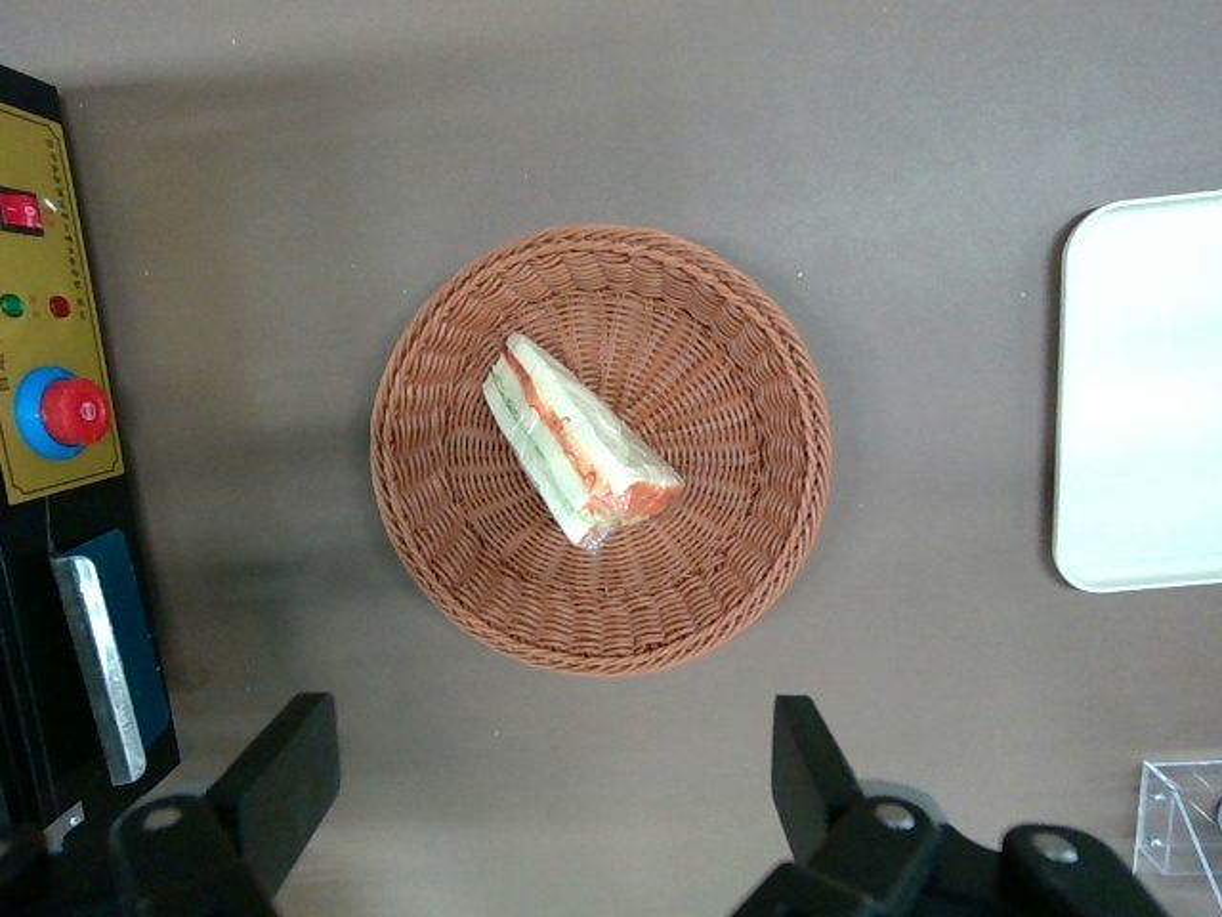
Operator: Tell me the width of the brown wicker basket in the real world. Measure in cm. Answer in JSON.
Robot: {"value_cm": 28.9}
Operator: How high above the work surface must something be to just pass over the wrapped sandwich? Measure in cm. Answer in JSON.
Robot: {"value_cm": 13.2}
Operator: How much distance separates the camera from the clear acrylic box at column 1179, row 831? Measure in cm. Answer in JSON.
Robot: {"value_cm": 57.5}
